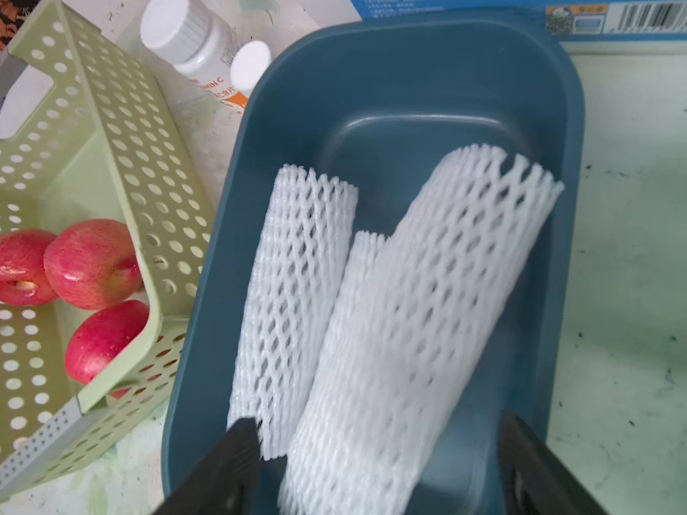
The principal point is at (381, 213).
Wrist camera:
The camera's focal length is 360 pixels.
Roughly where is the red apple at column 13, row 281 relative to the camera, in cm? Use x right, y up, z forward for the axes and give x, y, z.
(-29.0, -3.9, 28.3)

